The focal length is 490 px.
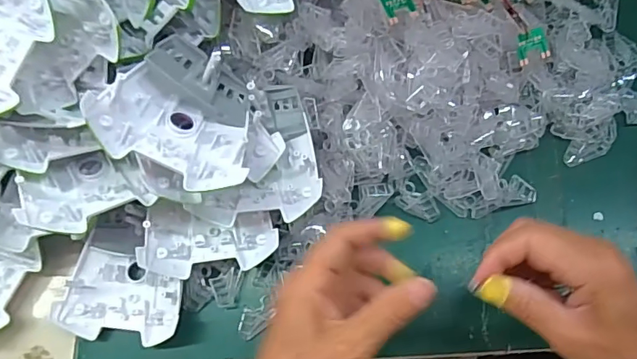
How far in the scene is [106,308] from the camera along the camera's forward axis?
0.420 m

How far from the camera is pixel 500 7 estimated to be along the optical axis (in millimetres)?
385

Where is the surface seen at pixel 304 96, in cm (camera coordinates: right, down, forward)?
(-0.9, -6.6, 40.0)

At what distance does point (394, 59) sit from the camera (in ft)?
1.258

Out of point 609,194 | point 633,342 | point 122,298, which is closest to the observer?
point 633,342

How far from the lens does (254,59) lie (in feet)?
1.380

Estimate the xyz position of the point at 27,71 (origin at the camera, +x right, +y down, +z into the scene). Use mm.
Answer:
(-197, -73, 374)

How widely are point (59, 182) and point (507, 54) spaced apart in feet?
1.194

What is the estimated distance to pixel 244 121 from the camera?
386mm

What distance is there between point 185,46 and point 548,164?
1.008ft

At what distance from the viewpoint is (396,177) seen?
40.5 cm

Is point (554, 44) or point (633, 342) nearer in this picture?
point (633, 342)

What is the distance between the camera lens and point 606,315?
0.234 meters

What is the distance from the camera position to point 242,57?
0.425 metres

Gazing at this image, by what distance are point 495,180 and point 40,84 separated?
0.343 meters

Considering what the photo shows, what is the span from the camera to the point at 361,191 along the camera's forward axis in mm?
409

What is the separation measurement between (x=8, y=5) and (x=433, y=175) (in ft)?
1.040

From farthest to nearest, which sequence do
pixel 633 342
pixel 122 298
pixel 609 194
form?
pixel 122 298 → pixel 609 194 → pixel 633 342

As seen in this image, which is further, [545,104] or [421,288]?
[545,104]

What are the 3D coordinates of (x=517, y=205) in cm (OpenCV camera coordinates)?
(17.0, 2.2, 39.5)

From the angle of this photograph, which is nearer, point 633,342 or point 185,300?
point 633,342

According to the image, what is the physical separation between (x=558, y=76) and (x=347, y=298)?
27.0cm

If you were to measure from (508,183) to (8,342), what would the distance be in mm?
432
